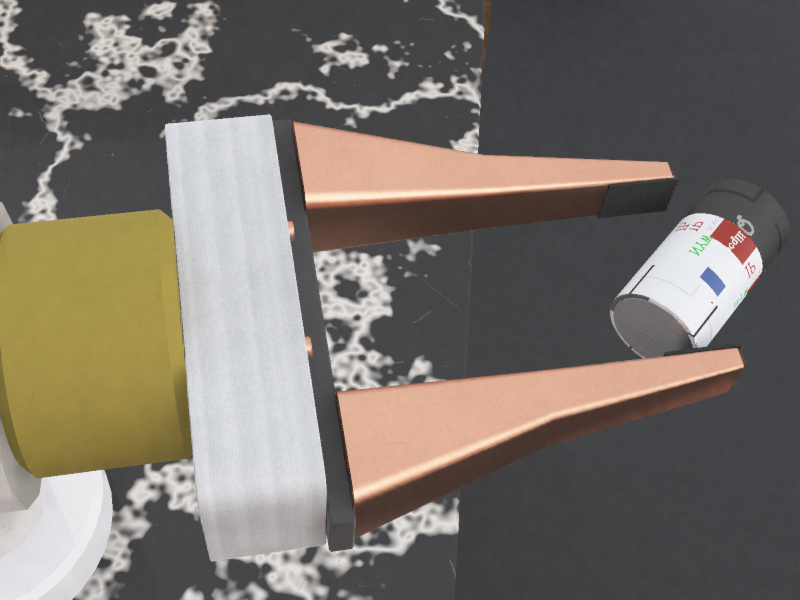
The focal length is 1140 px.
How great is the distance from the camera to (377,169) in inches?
11.94

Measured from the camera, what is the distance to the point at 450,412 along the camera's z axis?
0.875 feet

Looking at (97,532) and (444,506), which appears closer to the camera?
(97,532)

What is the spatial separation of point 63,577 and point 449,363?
0.246 meters

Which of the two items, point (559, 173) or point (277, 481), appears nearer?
point (277, 481)

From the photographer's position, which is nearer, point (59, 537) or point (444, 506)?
point (59, 537)

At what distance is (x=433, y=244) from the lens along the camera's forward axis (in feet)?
2.375

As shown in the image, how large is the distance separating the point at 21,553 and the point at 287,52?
41.0 cm

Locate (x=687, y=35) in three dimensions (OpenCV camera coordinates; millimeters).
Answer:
(552, -507, 2186)

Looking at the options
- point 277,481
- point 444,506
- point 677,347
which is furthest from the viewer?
point 444,506

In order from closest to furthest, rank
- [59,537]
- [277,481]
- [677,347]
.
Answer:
[277,481]
[677,347]
[59,537]

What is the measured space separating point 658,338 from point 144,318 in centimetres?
13.0

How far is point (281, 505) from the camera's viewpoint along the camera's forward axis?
0.818 feet

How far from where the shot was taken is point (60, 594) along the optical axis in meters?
0.569

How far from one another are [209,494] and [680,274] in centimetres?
13.0

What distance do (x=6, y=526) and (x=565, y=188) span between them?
360 millimetres

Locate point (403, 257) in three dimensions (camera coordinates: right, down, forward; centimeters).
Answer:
(0.2, -2.7, 71.7)

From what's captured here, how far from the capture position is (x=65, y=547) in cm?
56.7

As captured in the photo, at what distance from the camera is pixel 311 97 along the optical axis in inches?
31.26

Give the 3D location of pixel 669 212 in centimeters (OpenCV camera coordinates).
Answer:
(45.8, -14.9, 193.7)

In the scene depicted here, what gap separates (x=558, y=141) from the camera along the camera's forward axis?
79.62 inches

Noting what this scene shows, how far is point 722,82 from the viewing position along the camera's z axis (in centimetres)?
211.7

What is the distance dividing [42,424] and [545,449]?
1.462 meters
